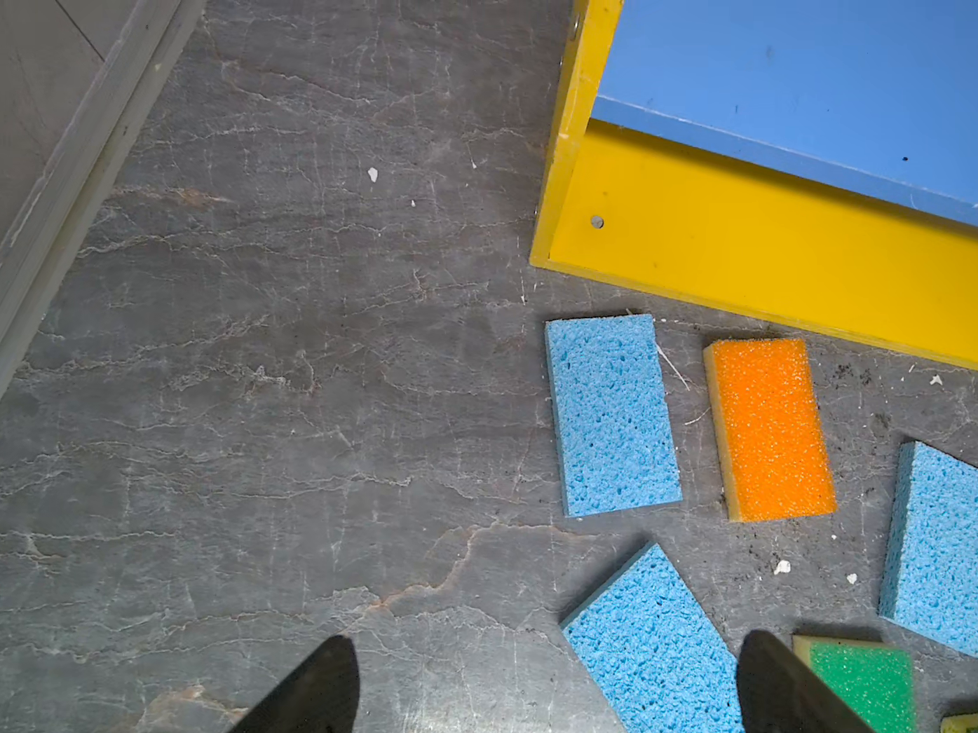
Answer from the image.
Q: Between the scourer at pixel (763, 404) and the image centre, which has the smaller pixel x-coordinate, the object or the centre?
A: the centre
Q: Which way must the camera pan, left or right, for the scourer to arrive at the middle of the frame?
A: right
Q: To spot the light blue sponge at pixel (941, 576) near the beginning of an edge-to-edge sweep of the photo, should the sweep begin at the right or left edge?
A: right
